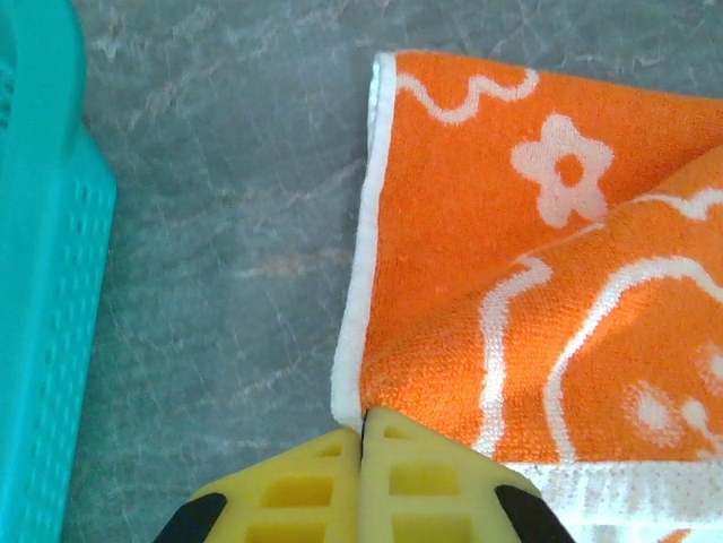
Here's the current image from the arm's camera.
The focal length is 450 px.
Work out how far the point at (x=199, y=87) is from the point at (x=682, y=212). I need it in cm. 20.6 centimetres
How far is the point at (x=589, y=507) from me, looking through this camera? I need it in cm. 12.7 centimetres
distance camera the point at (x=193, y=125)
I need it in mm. 200 millimetres
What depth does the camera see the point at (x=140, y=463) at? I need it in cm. 20.3 centimetres
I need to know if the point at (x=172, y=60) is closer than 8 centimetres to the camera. no
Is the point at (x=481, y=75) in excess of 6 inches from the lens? yes
